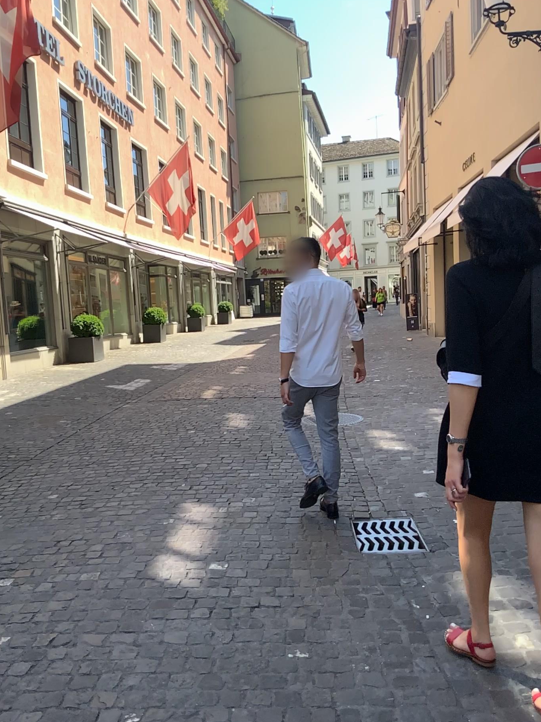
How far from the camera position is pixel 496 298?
1.90 metres

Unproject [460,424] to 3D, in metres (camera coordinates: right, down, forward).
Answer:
(0.58, 0.19, 1.94)

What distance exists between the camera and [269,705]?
2.13 m

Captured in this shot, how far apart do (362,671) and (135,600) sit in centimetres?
113

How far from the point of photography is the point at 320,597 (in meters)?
2.91

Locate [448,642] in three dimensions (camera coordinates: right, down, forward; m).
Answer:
(0.70, 1.10, 2.49)

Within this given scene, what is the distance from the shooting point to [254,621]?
2.68m

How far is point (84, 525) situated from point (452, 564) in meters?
2.21

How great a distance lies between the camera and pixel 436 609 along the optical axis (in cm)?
278

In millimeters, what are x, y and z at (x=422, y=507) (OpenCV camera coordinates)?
(994, 962, 4169)

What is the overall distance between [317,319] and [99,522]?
1865mm

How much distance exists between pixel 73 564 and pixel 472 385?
242cm

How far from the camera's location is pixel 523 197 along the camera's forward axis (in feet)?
6.37

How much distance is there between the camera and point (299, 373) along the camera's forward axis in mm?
3835

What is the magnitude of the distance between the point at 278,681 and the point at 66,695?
74cm

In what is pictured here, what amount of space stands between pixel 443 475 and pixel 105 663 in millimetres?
1449

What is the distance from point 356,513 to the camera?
408 centimetres

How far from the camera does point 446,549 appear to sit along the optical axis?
3.52m
